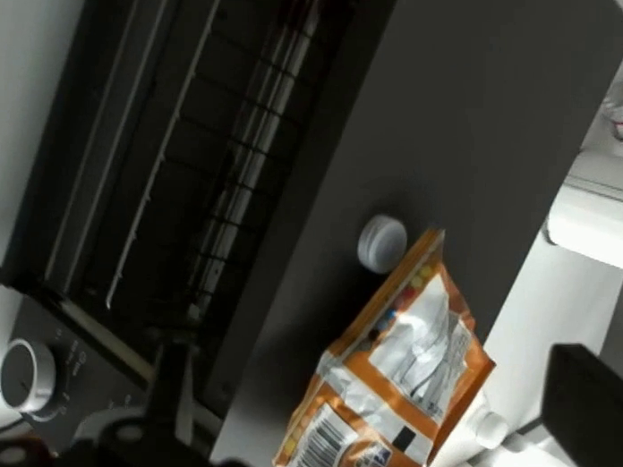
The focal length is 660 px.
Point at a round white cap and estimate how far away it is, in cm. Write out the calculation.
Location: (381, 242)
Edge pixels: (369, 270), (395, 219)
Span in pixels = √((395 - 369)² + (270 - 219)²) = 57 px
Actual span ≈ 2.8 cm
Depth = focal length · actual span / span in pixels = 660 · 2.8 / 57 = 32.4 cm
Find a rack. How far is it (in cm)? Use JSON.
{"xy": [242, 145], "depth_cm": 39.8}
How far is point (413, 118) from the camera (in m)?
0.306
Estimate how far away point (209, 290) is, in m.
0.453
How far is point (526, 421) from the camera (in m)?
0.921
